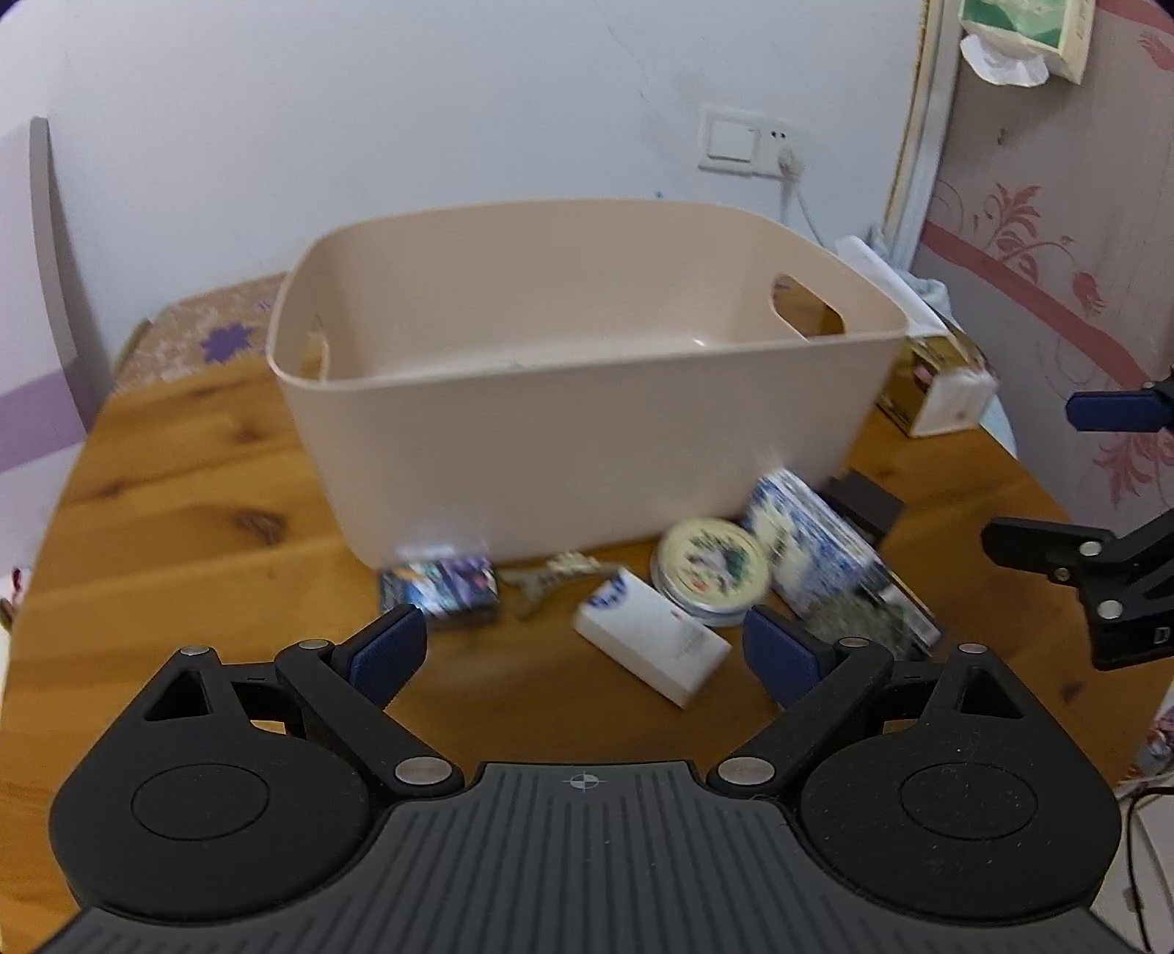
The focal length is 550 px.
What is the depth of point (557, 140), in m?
0.546
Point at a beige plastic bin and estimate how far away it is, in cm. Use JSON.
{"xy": [588, 412], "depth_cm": 19.1}
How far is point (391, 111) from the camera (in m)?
0.458
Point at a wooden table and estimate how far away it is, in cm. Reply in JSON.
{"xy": [184, 529], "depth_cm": 26.1}
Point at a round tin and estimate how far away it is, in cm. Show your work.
Location: (710, 569)
Endpoints: (664, 534), (760, 601)
Size in pixels = sqrt((760 - 664)**2 + (601 - 534)**2) = 117 px
Actual size ~ 5.5 cm
Depth = focal length * actual size / size in pixels = 550 * 5.5 / 117 = 25.9 cm
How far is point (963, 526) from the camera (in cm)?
29.9
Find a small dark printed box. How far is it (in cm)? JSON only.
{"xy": [441, 588], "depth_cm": 22.4}
